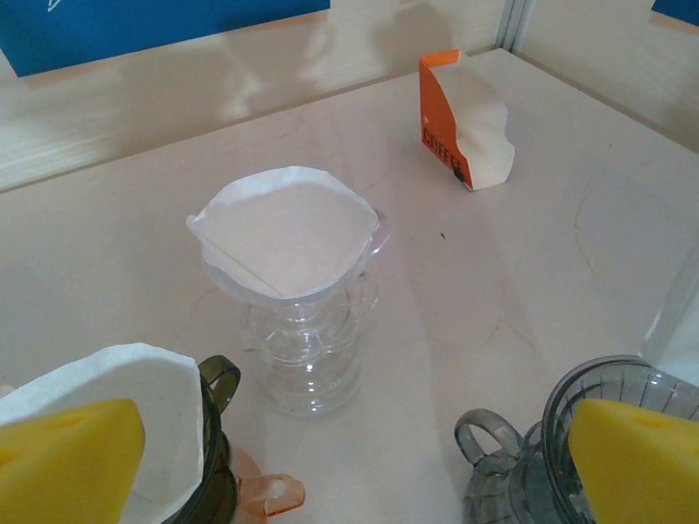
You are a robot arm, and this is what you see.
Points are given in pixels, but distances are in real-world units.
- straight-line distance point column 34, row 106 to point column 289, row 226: 45.9 centimetres
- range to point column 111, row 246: 49.3 centimetres
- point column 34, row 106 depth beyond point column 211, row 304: 7.8 centimetres
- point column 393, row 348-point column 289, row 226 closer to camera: point column 289, row 226
